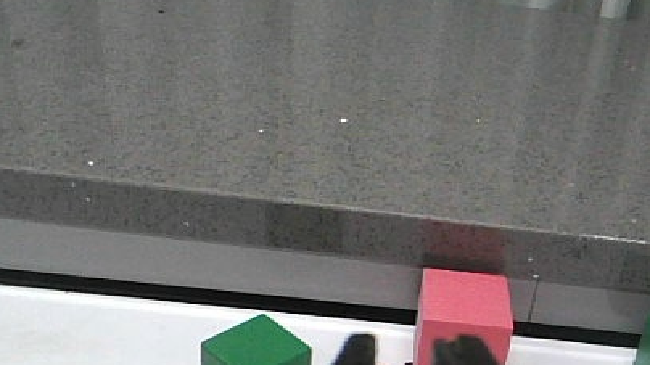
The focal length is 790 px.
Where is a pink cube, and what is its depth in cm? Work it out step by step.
Pixel: (460, 303)
Edges: (415, 329), (510, 333)
Apparent size = sqrt((510 - 415)^2 + (333 - 329)^2) = 95 px
Physical size: about 6.1 cm
Distance = focal length * physical size / apparent size = 790 * 6.1 / 95 = 50.7 cm
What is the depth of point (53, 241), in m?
0.567
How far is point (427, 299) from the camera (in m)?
0.520
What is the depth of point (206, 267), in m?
0.576
